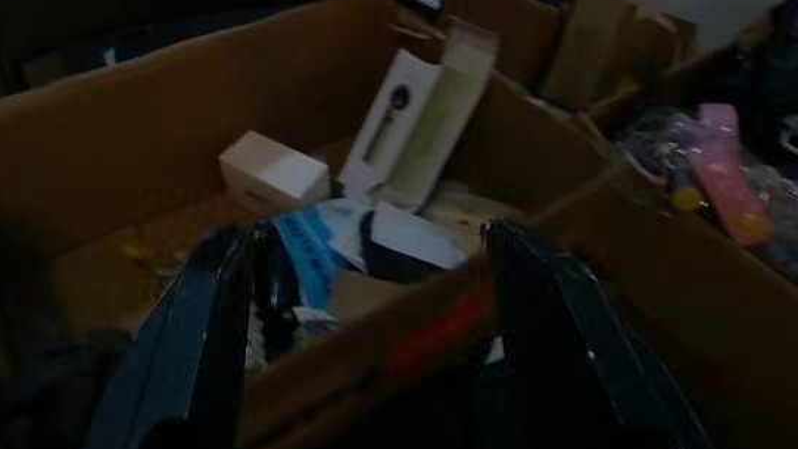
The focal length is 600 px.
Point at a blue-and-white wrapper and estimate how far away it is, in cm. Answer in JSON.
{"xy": [314, 255], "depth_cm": 50.2}
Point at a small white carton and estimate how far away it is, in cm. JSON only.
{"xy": [277, 174], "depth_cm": 55.2}
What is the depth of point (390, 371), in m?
0.40
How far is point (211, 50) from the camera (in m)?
0.53
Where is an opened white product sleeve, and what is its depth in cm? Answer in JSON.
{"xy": [423, 127], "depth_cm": 52.1}
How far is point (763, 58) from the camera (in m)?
0.83
